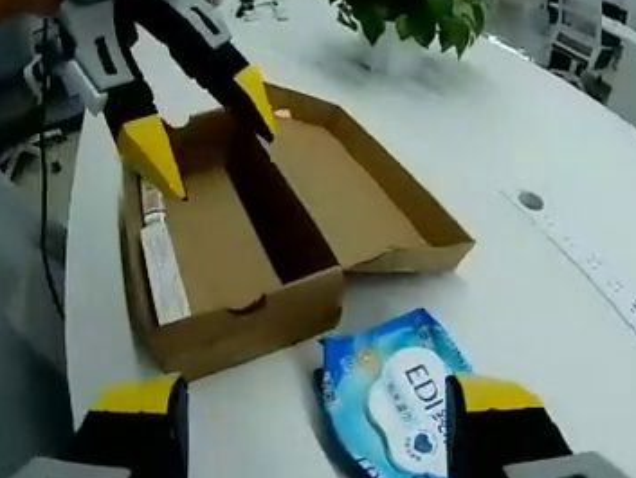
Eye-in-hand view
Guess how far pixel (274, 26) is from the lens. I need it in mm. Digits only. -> 1034
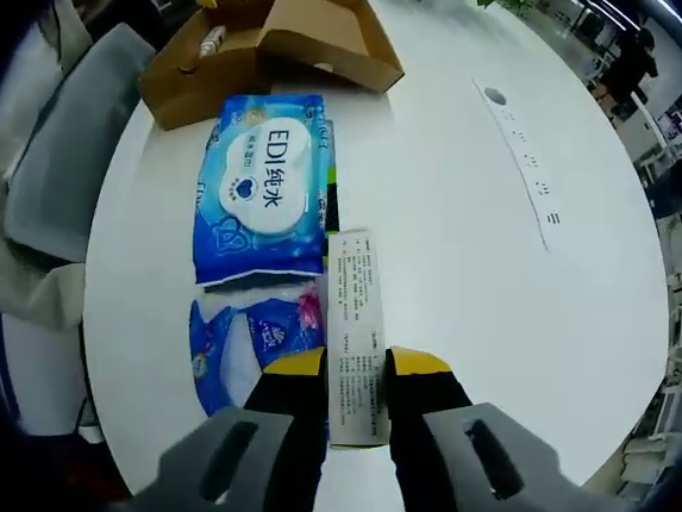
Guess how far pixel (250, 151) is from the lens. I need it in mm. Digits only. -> 191
